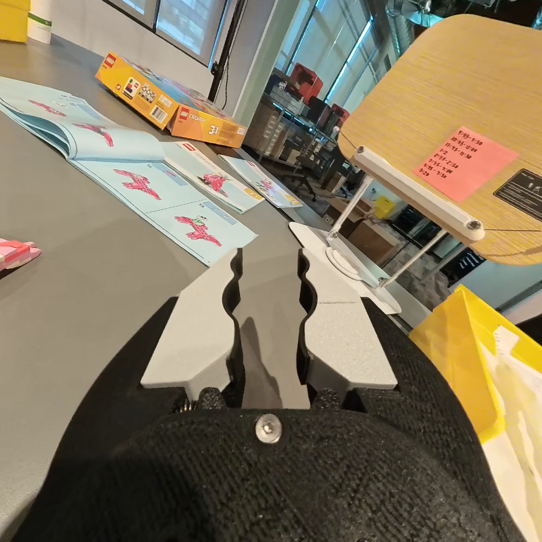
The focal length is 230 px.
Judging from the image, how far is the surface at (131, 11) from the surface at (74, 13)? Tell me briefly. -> Straight line: 0.525m.
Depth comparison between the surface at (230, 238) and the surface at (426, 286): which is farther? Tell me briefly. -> Looks like the surface at (426, 286).
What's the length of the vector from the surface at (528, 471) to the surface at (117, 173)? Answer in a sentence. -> It comes to 0.444m.
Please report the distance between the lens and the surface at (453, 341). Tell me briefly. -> Roughly 0.210m from the viewpoint.
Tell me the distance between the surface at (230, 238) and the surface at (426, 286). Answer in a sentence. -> They're about 4.050m apart.
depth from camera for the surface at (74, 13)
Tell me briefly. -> About 1.904m from the camera.
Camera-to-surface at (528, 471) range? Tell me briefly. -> 0.145m from the camera.
